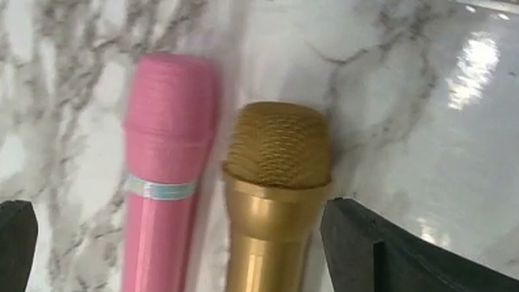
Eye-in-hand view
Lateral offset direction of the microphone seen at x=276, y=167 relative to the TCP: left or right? Right.
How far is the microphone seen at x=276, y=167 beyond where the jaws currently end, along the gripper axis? 4.8 centimeters.
